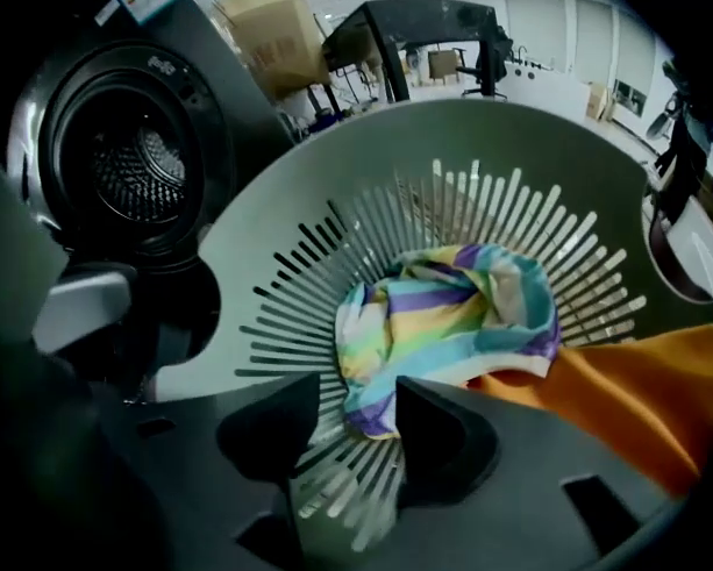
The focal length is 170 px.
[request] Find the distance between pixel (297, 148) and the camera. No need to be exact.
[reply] 12 cm
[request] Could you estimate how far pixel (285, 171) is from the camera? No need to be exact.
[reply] 13 cm
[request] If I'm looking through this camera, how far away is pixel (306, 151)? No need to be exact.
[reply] 13 cm
